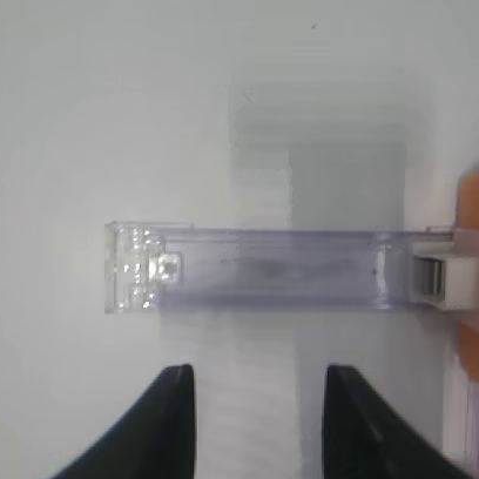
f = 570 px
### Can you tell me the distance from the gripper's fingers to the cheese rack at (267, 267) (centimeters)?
approximately 13.9 centimeters

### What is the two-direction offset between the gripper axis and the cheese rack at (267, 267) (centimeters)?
0.5 centimeters to the right, 2.8 centimeters down

